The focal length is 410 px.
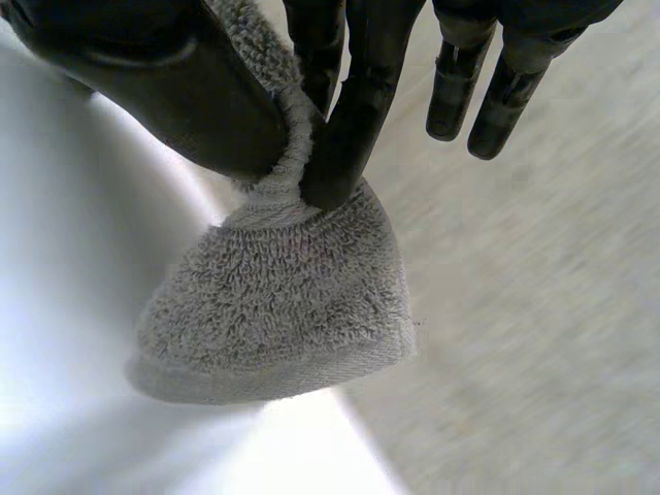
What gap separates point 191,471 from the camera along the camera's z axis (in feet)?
1.245

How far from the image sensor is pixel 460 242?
1.860ft

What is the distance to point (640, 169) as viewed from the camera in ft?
1.615

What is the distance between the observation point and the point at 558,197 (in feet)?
1.719

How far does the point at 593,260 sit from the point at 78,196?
2.063 feet

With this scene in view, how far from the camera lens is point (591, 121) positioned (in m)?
0.515

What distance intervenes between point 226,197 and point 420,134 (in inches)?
13.52

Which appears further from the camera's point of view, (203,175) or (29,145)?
(203,175)

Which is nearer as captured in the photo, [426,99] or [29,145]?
[29,145]

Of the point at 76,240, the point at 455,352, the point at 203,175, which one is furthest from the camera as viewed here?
the point at 203,175

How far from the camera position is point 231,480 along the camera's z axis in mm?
406

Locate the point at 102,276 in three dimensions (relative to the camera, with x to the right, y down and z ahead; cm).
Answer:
(-23.8, 3.5, 42.9)

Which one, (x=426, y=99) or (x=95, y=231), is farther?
(x=426, y=99)

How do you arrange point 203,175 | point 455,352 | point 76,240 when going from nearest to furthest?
point 76,240 < point 455,352 < point 203,175

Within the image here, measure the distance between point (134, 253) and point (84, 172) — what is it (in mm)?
122

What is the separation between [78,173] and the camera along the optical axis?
49.2 cm

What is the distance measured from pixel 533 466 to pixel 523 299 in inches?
8.42

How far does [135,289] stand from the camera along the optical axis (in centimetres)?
45.3

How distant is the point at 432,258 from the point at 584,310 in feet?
0.649

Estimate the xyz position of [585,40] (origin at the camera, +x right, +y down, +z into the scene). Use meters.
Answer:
(0.337, -0.265, 0.524)

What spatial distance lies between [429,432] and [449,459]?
42mm

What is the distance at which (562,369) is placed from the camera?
51.1cm

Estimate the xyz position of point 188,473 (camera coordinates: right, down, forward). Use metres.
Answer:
(-0.129, 0.215, 0.377)
